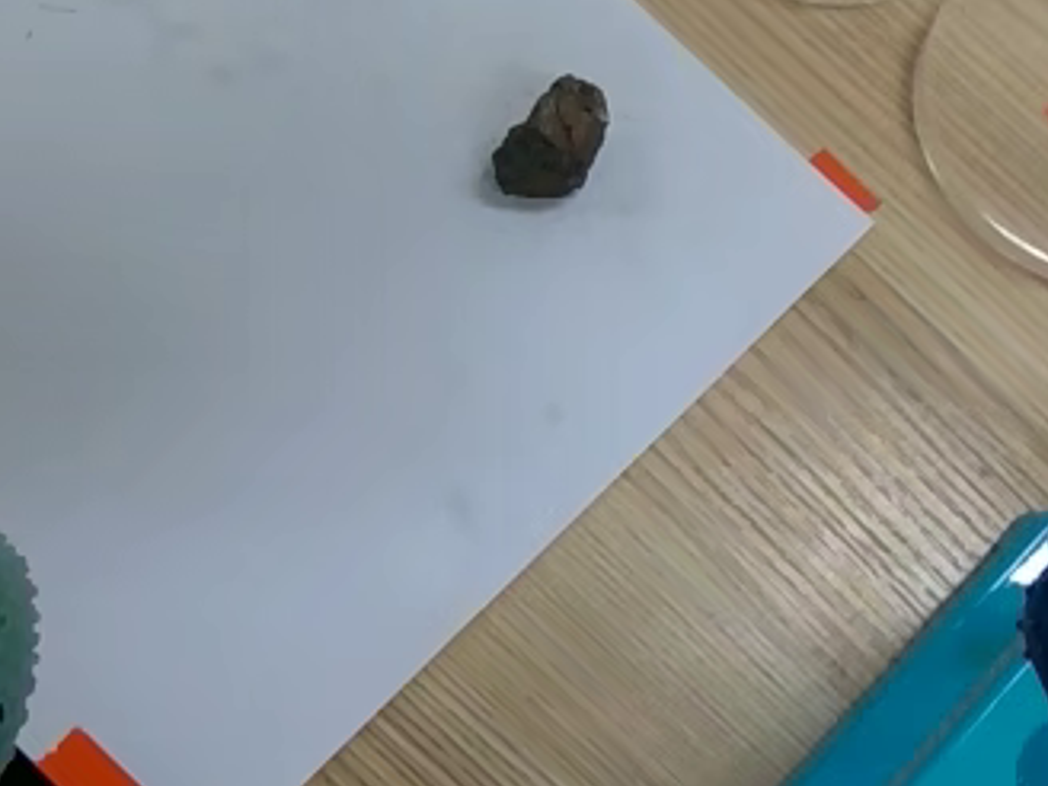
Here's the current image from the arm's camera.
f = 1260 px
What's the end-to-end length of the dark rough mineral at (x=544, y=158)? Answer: approximately 2.9 cm
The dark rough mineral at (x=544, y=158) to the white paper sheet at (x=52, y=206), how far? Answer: approximately 10.5 cm
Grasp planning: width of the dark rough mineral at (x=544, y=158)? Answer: approximately 1.7 cm
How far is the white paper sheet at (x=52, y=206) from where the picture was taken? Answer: approximately 26.3 cm
